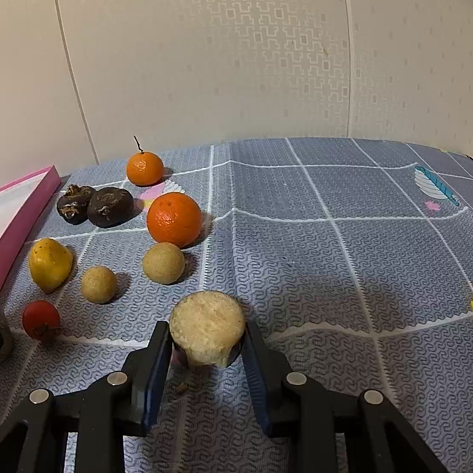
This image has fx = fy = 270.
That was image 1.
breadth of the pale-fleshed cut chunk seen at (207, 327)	0.033 meters.
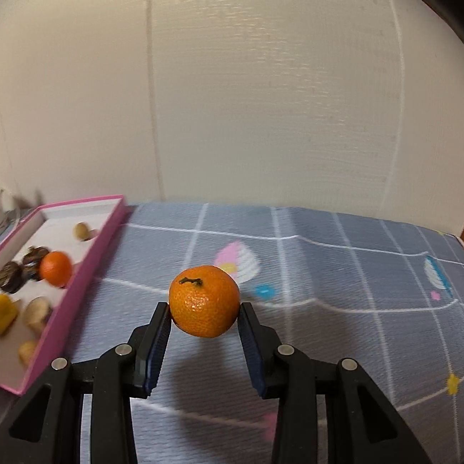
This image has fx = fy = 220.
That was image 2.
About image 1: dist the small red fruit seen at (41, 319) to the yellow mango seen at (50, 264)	0.052 meters.
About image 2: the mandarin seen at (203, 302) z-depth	0.104 meters.
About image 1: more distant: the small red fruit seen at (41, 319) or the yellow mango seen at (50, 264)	The yellow mango.
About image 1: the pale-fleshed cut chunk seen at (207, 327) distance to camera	0.108 meters.
